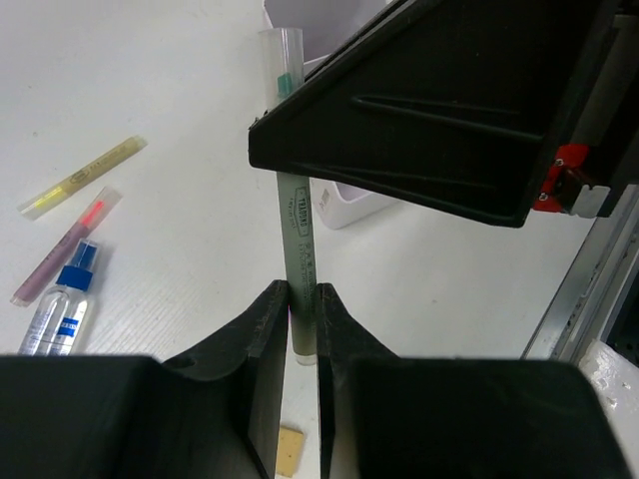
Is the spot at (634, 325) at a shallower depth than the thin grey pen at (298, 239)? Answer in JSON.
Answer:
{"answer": false}
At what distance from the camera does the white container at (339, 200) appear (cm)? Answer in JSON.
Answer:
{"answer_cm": 30}
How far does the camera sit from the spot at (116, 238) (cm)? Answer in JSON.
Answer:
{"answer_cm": 34}
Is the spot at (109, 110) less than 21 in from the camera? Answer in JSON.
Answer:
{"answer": true}
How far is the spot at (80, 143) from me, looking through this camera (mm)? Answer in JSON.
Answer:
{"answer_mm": 360}
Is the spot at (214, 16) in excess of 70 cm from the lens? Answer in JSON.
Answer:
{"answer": false}
